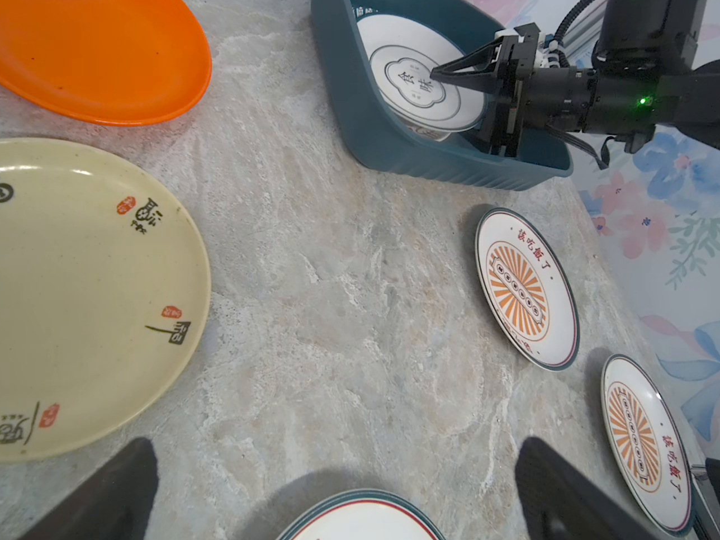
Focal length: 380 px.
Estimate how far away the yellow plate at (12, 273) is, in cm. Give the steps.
Physical size ≈ 14.9 cm
Opposite edges: (11, 139), (11, 461)
Size in pixels = 461 − 139 = 322 px
Depth = focal length × physical size / size in pixels = 380 × 14.9 / 322 = 17.6 cm
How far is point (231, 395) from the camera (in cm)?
22.8
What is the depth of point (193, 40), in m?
0.298
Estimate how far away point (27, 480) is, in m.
0.168
